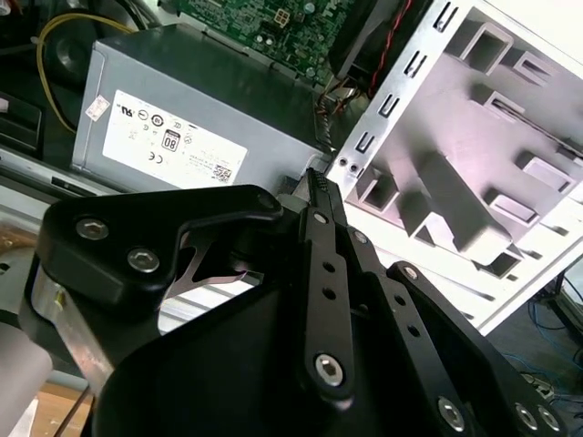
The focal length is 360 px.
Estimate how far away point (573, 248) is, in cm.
42.7
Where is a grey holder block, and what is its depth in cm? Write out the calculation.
Location: (480, 45)
Edge pixels: (468, 64), (493, 25)
Size in pixels = sqrt((493 - 468)^2 + (64 - 25)^2) = 46 px
Real size ≈ 3.9 cm
Distance from the camera = focal length * real size / size in pixels = 360 * 3.9 / 46 = 30.5 cm
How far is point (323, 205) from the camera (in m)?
0.14
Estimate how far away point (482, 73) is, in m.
0.29
